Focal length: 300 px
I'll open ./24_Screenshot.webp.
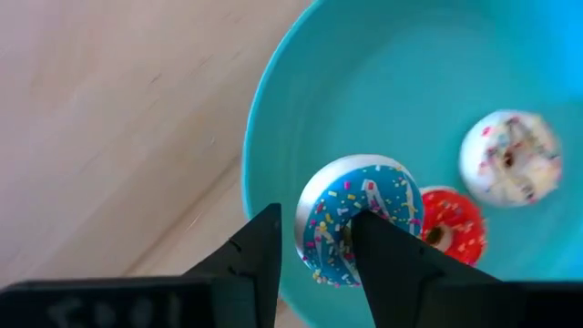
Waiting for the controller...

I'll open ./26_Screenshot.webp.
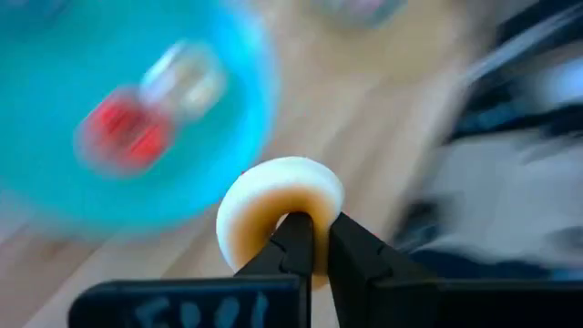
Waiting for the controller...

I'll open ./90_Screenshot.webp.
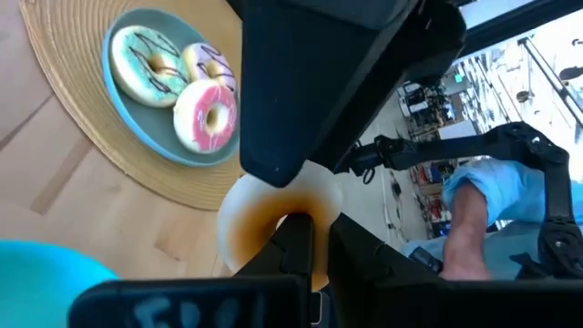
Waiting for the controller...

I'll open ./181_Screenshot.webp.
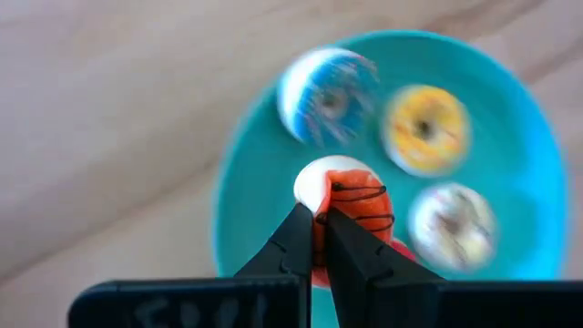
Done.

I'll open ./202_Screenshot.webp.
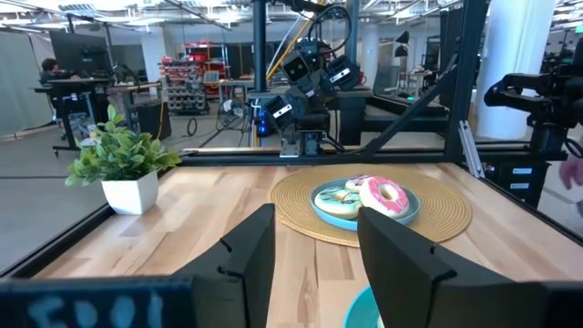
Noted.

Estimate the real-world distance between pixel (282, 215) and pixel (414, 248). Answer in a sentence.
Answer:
Taking depth into account, pixel (282, 215) and pixel (414, 248) are 0.350 m apart.
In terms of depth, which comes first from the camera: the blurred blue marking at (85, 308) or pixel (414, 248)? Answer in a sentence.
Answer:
Measured from the camera, the closer of the blurred blue marking at (85, 308) and pixel (414, 248) is the blurred blue marking at (85, 308).
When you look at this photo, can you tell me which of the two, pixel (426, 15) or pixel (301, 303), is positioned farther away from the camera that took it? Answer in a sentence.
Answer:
Of pixel (426, 15) and pixel (301, 303), the one with the larger depth is pixel (426, 15).
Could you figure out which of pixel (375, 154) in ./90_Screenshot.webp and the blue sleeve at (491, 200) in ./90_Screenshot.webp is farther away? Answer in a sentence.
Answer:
Comparing pixel (375, 154) in ./90_Screenshot.webp with the blue sleeve at (491, 200) in ./90_Screenshot.webp, the object at greater depth is pixel (375, 154) in ./90_Screenshot.webp.
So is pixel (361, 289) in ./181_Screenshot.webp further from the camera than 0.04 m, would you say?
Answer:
Yes
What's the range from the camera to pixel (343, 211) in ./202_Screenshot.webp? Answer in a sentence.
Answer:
Along the camera's viewing axis, pixel (343, 211) in ./202_Screenshot.webp is 0.415 m out.
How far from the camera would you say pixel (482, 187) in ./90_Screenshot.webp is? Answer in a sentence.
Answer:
Relative to the camera, pixel (482, 187) in ./90_Screenshot.webp sits at a depth of 0.561 m.
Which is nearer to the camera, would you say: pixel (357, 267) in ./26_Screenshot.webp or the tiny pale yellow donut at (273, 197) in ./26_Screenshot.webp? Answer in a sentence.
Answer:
In the depth comparison of pixel (357, 267) in ./26_Screenshot.webp and the tiny pale yellow donut at (273, 197) in ./26_Screenshot.webp, the closer one is pixel (357, 267) in ./26_Screenshot.webp.
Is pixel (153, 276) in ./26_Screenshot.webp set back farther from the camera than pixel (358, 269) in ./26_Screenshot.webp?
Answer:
Yes
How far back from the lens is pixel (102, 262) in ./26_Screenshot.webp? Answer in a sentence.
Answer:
By my estimate, pixel (102, 262) in ./26_Screenshot.webp is 0.199 m from the camera.
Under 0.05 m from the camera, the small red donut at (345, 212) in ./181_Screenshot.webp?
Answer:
No
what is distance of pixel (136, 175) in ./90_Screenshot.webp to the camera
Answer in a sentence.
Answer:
From where the picture was taken, pixel (136, 175) in ./90_Screenshot.webp is about 0.279 m away.
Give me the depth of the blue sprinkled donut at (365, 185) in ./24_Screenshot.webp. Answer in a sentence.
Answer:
The depth of the blue sprinkled donut at (365, 185) in ./24_Screenshot.webp is 0.101 m.
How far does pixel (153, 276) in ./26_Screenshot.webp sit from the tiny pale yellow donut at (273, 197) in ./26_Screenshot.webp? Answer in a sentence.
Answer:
Measured point to point, the tiny pale yellow donut at (273, 197) in ./26_Screenshot.webp and pixel (153, 276) in ./26_Screenshot.webp are 0.169 m apart.
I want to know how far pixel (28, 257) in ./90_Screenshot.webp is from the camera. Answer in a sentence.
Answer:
The photo places pixel (28, 257) in ./90_Screenshot.webp at a depth of 0.184 m.
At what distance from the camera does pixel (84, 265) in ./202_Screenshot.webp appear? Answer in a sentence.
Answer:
Seen from the camera, pixel (84, 265) in ./202_Screenshot.webp lies at a depth of 0.333 m.
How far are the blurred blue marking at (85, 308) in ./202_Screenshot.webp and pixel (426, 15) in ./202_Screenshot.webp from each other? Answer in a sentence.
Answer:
distance from the blurred blue marking at (85, 308) in ./202_Screenshot.webp to pixel (426, 15) in ./202_Screenshot.webp is roughly 3.636 m
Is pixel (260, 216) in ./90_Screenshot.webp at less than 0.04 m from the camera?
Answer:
No
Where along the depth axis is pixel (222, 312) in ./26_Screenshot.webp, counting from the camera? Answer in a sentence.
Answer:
The range from the camera to pixel (222, 312) in ./26_Screenshot.webp is 0.036 m.
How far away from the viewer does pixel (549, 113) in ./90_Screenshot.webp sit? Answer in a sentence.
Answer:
Pixel (549, 113) in ./90_Screenshot.webp sits 3.158 m from the camera.
